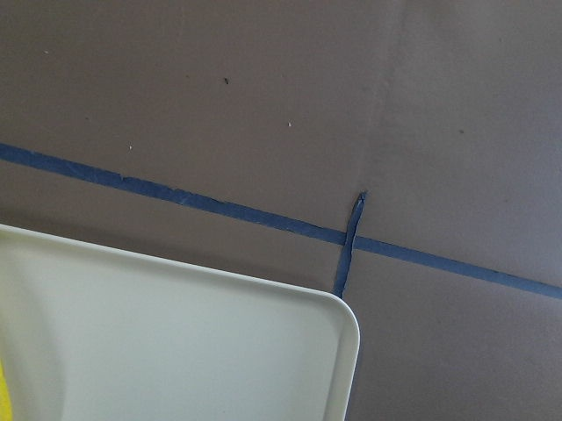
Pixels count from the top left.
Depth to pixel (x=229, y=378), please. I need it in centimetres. about 27.9 cm
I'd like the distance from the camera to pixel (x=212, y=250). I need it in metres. about 0.281 m
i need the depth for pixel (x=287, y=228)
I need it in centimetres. about 29.6 cm
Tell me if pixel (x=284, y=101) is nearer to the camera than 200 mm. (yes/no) no
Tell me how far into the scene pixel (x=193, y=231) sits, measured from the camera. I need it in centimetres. about 27.8 cm
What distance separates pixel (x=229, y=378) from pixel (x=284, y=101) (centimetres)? about 19.9 cm
